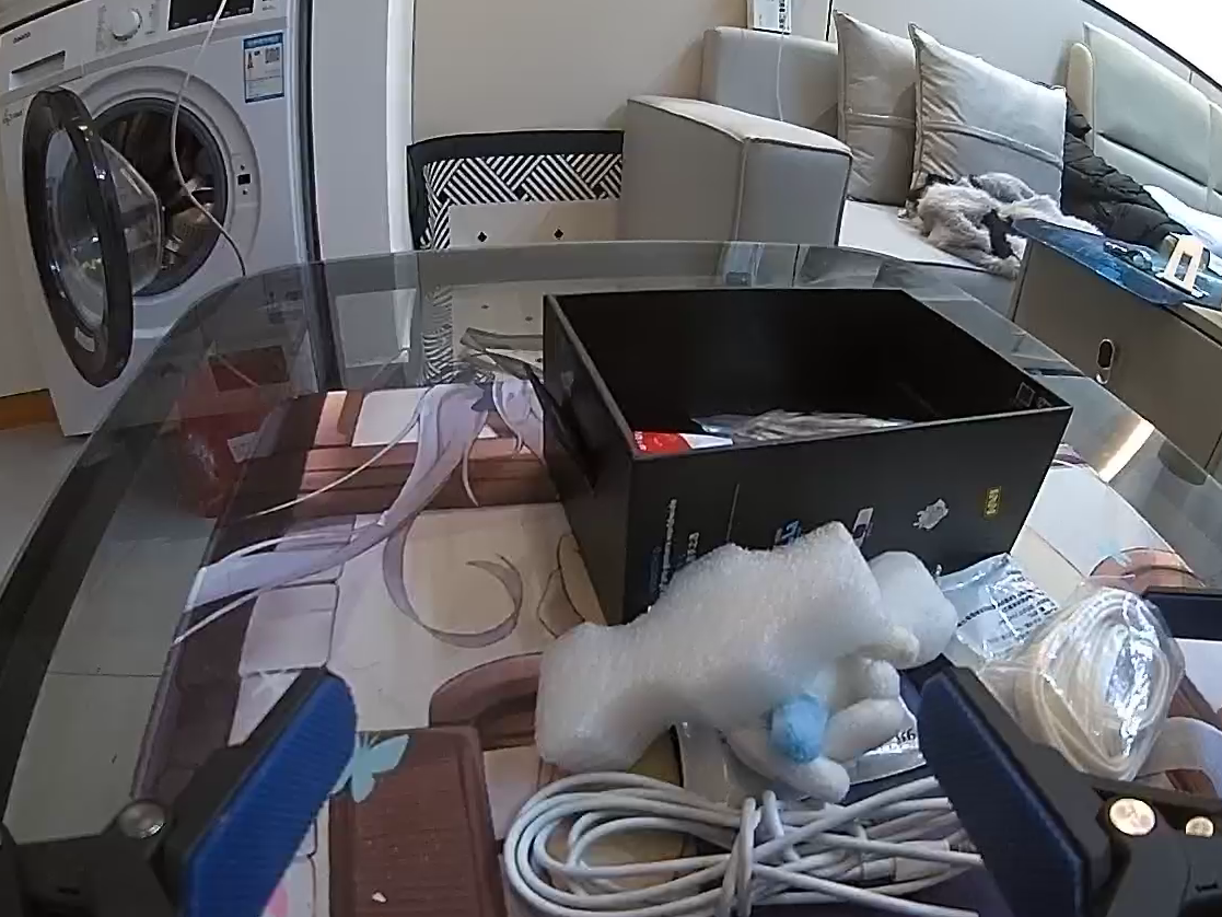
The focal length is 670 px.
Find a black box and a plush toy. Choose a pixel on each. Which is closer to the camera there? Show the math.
Black box: at (950, 484), depth ≈ 21.6 cm
Plush toy: at (786, 647), depth ≈ 14.5 cm
Comparison: 14.5 < 21.6
Closer to the camera: plush toy
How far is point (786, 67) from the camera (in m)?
1.35
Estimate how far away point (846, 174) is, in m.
0.92
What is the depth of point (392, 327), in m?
0.42
